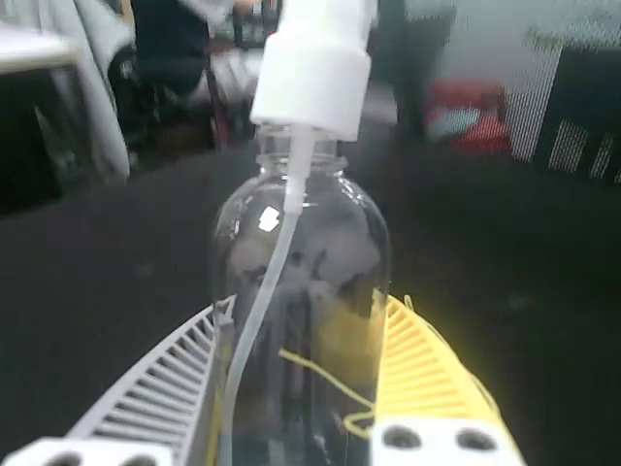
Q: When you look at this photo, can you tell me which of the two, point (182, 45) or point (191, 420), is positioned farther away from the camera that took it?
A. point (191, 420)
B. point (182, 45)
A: B.
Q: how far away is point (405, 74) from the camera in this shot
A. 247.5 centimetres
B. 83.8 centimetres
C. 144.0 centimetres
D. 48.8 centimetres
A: D.
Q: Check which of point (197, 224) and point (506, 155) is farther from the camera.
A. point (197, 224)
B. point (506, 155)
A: B.
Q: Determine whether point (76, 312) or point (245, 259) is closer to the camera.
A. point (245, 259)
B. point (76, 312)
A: A.
